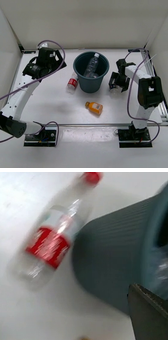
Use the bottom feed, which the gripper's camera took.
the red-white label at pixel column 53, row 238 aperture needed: 5.8 centimeters
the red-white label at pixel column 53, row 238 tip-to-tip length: 8.1 centimeters
